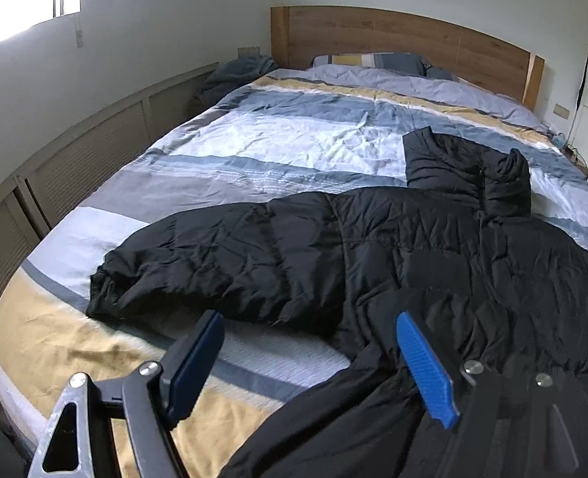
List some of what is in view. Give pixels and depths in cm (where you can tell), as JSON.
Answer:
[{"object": "wooden headboard", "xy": [403, 39], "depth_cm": 121.2}, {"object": "black puffer jacket", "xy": [425, 260], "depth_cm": 31.3}, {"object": "low panelled wall", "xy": [71, 154]}, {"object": "striped bed", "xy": [296, 145], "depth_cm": 63.5}]

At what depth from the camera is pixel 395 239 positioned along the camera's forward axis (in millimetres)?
348

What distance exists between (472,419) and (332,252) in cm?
27.9

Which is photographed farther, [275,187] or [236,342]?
[275,187]

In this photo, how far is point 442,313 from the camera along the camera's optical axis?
24.4cm

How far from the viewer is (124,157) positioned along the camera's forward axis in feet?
3.686

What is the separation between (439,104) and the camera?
42.01 inches

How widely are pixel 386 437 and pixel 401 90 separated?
1413 mm

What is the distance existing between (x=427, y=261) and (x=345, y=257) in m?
0.105

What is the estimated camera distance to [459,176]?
42.4 centimetres

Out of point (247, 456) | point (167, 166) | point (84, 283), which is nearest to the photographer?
point (247, 456)

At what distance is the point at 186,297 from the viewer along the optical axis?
251mm

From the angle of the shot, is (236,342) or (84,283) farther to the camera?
(84,283)

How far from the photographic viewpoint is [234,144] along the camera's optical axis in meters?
0.651

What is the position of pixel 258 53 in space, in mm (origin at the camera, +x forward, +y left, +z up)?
(1517, 258, 1237)

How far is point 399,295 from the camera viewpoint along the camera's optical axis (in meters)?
0.262

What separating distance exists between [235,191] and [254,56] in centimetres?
139.6

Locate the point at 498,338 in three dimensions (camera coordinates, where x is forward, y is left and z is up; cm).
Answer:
(21.2, -21.1, -10.5)
